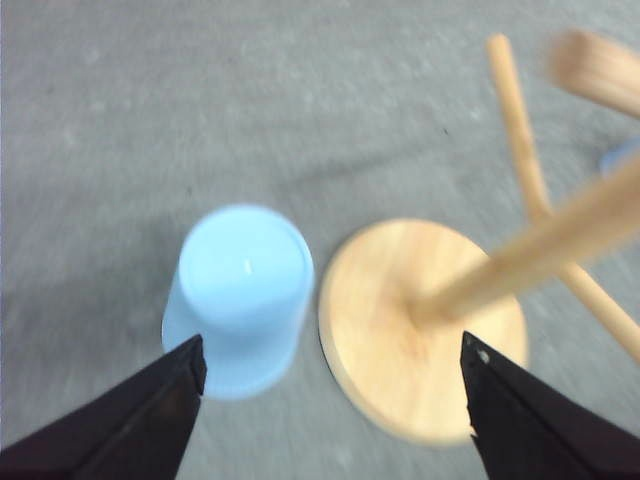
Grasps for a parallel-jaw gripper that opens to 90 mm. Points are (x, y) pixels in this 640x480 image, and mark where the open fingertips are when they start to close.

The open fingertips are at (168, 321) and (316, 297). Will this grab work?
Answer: Yes

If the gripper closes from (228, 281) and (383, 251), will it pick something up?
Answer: No

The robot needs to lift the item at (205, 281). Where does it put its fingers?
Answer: [[156, 284], [320, 317]]

